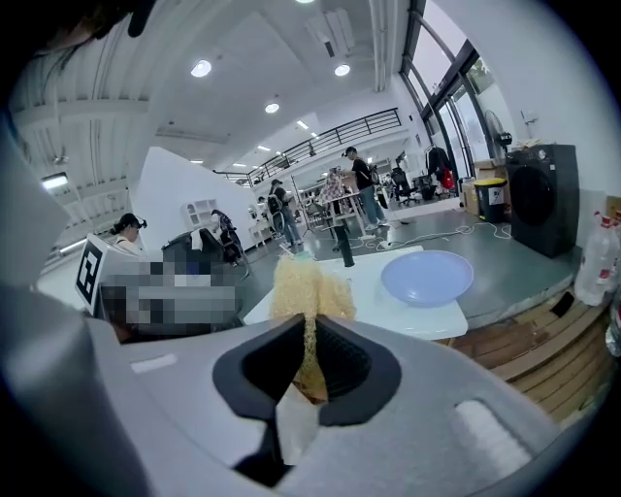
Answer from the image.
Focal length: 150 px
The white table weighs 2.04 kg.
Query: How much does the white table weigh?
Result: 2.04 kg
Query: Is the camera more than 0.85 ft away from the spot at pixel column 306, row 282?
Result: no
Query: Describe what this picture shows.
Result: A gripper holds a rough, tan-coloured item near a small white table with a blue plate on it, in a large bright workspace with several people in the background.
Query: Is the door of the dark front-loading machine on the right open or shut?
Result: It looks shut.
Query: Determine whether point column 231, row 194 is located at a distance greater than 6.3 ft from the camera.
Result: yes
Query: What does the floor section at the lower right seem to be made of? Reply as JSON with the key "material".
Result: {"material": "wood"}
